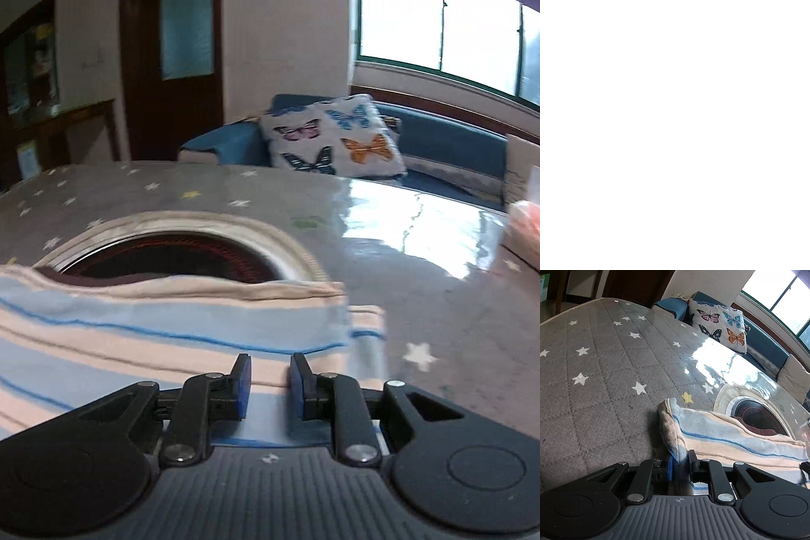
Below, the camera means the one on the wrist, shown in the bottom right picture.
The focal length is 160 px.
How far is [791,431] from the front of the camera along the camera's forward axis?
0.347 metres

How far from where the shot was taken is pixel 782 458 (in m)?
0.235

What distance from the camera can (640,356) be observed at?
264 millimetres

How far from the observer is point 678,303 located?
113.5 cm

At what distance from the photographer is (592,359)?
21.4 centimetres

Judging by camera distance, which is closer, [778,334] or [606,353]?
[606,353]

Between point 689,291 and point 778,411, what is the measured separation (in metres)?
1.746

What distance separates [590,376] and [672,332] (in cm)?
26.8

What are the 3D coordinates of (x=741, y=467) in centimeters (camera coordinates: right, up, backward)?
(4.1, -3.9, -8.5)

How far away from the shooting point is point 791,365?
59.55 inches

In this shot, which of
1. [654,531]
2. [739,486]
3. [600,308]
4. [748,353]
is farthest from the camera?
[748,353]

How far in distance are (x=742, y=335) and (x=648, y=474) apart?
5.295ft

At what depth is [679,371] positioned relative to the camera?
28.2 centimetres

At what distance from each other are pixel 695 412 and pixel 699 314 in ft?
4.390

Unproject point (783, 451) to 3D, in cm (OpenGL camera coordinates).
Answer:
(22.3, -9.1, -25.0)

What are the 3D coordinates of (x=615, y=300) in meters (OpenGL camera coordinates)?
(-0.207, 0.364, -0.414)

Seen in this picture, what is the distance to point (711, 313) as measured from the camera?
4.085ft

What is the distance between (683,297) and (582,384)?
162.4cm

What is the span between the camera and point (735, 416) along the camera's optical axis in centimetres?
27.2

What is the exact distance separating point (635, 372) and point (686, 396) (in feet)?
0.291

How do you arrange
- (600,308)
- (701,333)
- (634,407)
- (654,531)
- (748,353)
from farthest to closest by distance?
(748,353) > (701,333) > (600,308) > (634,407) > (654,531)

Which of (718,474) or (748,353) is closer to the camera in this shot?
(718,474)

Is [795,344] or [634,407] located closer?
[634,407]
